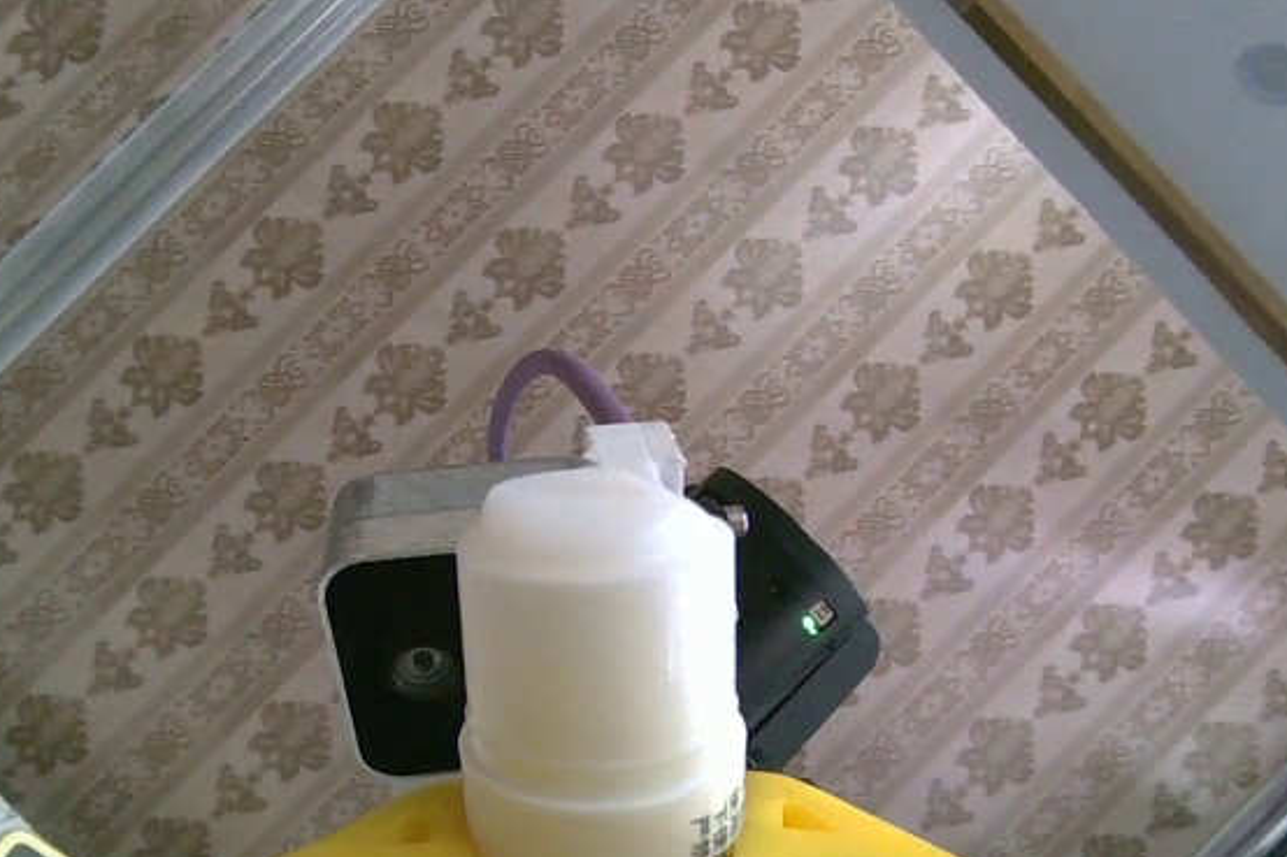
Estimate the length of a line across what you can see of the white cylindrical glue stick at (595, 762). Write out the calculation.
True span ≈ 2.4 cm
Edges: (463, 764), (744, 760)
Span in pixels = √((744 − 463)² + (764 − 760)²) = 281 px
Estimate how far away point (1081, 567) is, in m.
0.764
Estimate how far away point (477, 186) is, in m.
0.737
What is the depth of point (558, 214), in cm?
74.1
